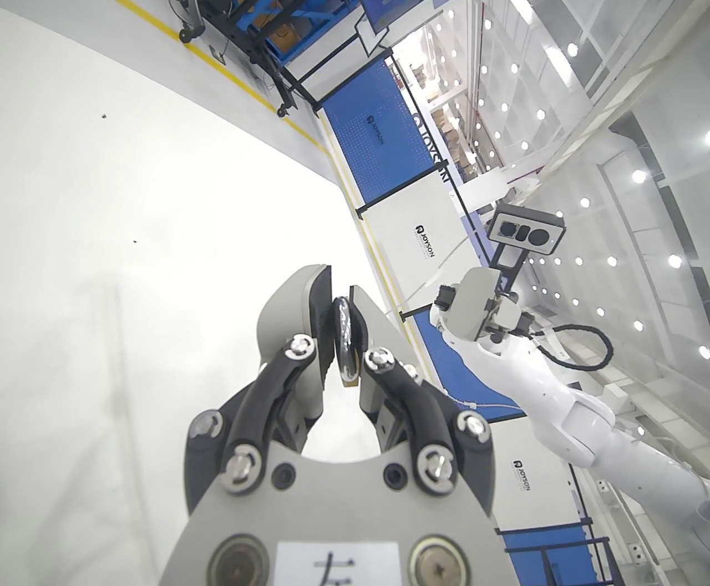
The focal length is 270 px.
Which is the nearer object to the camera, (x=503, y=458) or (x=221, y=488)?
(x=221, y=488)

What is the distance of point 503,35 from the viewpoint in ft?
18.93

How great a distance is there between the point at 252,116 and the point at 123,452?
2142 millimetres

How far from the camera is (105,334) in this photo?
165 mm

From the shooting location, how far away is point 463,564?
0.05 meters

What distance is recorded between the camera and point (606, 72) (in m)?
4.23

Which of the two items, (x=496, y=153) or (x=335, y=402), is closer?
(x=335, y=402)

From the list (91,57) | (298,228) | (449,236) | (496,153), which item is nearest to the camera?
(91,57)

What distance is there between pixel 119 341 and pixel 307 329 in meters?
0.16

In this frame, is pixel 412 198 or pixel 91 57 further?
pixel 412 198

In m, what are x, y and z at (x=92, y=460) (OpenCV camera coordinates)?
(-0.143, 0.095, 0.138)

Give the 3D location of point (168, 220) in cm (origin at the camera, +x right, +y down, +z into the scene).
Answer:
(-15.8, -6.5, 23.2)

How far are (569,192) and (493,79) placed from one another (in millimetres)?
3521

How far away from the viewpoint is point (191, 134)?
11.34 inches

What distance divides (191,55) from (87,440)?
207.9 cm

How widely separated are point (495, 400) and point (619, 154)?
5923 millimetres

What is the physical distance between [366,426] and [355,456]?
0.205ft

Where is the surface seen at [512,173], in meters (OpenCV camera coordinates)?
(4.447, -3.155, 6.835)

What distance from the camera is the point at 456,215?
109.02 inches

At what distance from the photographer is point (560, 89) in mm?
5168

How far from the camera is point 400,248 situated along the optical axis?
309.2 cm

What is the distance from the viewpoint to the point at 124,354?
171 mm

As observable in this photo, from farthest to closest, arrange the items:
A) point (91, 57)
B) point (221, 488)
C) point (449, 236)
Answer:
point (449, 236) > point (91, 57) > point (221, 488)
